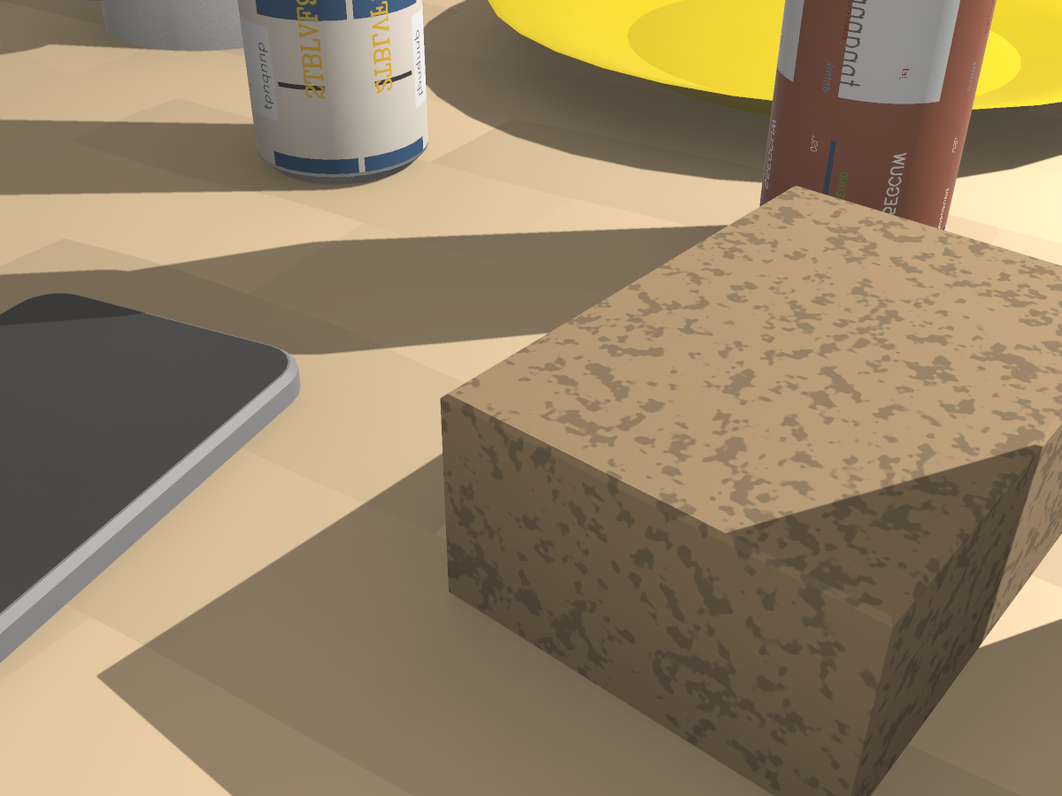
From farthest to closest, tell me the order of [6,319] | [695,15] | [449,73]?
1. [695,15]
2. [449,73]
3. [6,319]

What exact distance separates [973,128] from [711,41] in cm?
11.4

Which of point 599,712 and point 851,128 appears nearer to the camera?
point 599,712

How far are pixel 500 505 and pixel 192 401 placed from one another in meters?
0.09

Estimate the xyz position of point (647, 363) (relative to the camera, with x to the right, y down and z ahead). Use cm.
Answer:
(1.9, -0.5, 18.6)

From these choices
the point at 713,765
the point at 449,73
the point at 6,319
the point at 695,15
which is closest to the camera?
the point at 713,765

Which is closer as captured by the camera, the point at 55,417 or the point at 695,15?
the point at 55,417

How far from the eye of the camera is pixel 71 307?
0.879 ft

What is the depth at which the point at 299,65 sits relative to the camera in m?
0.33

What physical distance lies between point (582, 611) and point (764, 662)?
32mm

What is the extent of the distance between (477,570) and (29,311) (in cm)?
13.8

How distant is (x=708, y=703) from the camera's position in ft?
0.55

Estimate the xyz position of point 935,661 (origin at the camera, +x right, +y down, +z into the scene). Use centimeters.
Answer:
(5.8, 3.8, 16.7)

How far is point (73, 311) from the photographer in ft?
0.87

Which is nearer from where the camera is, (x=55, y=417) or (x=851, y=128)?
(x=55, y=417)

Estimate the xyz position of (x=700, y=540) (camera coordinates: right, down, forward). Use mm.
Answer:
(22, 19, 154)

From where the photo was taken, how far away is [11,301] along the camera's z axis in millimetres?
287

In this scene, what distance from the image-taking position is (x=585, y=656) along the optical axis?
18.2cm

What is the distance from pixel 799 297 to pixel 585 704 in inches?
3.13

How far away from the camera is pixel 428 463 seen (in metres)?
0.23

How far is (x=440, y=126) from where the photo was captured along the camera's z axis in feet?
1.28

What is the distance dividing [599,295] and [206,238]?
11.0 cm

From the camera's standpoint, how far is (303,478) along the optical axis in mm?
228
